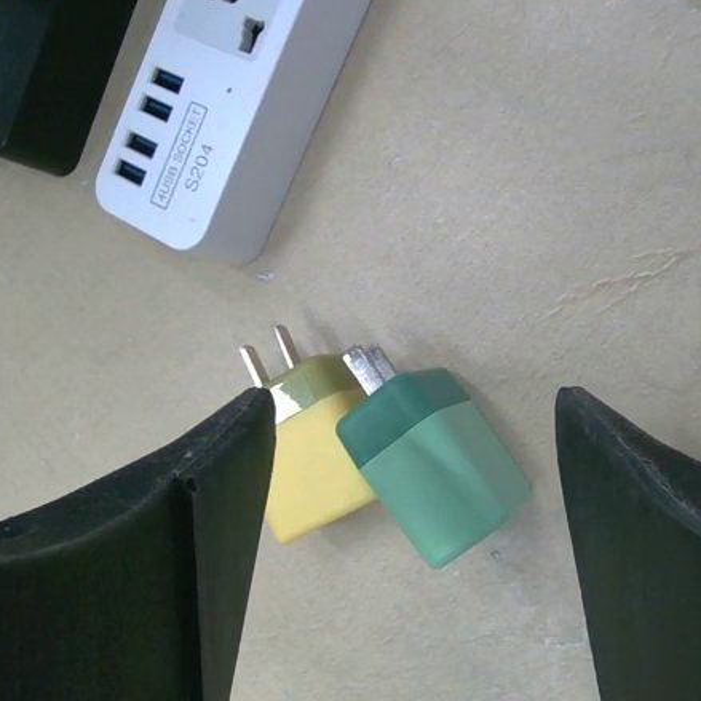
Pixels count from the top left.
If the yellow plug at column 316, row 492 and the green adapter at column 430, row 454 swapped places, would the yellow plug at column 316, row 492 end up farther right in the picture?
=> Yes
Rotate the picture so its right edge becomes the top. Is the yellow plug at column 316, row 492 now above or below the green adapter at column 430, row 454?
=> Below
